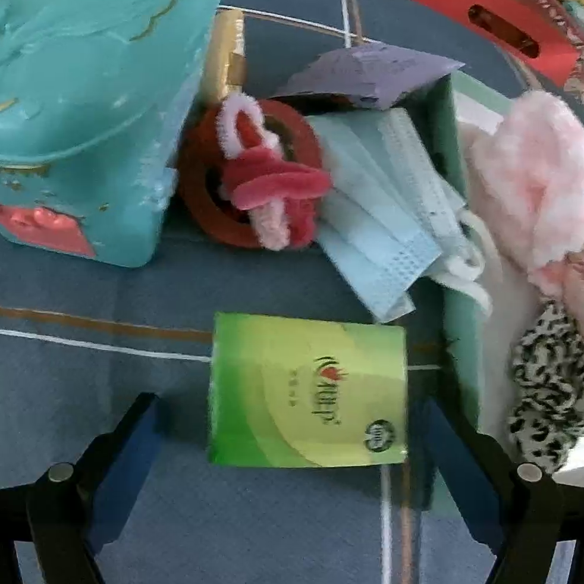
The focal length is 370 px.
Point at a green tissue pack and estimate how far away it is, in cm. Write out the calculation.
Position in the image: (301, 394)
Opposite edges: (307, 467), (310, 320)
Size in pixels = sqrt((310 - 307)^2 + (467 - 320)^2) = 147 px
True size: about 4.5 cm
Distance = focal length * true size / size in pixels = 370 * 4.5 / 147 = 11.3 cm
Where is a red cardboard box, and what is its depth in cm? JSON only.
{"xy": [490, 15], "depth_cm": 33.9}
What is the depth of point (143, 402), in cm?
10.4
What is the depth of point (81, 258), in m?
0.120
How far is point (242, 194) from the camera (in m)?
0.099
